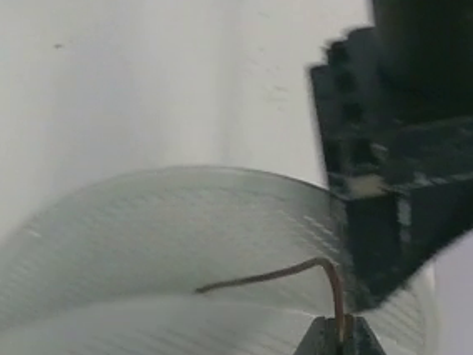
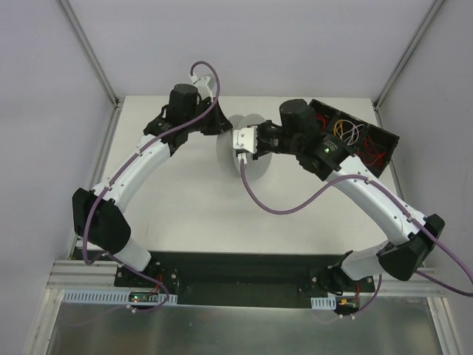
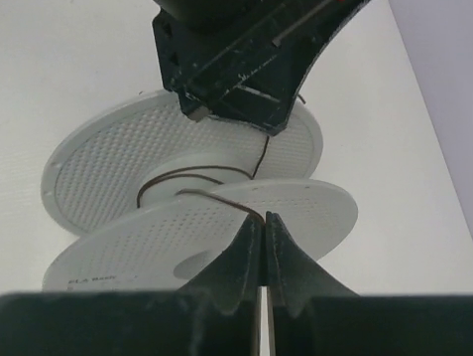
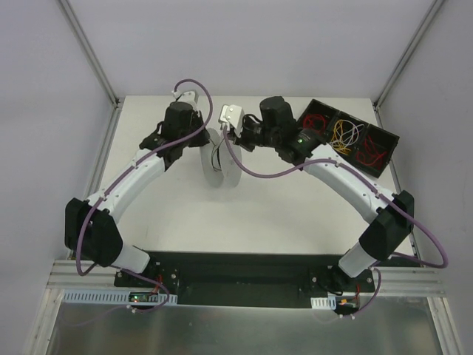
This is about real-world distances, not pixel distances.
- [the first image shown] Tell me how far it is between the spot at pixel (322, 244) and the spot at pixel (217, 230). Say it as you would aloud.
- Four centimetres
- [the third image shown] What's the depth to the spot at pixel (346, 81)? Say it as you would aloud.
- Fifty-five centimetres
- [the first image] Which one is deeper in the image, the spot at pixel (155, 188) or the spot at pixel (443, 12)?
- The spot at pixel (155, 188)
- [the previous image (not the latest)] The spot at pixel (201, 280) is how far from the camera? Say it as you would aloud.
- Nine centimetres
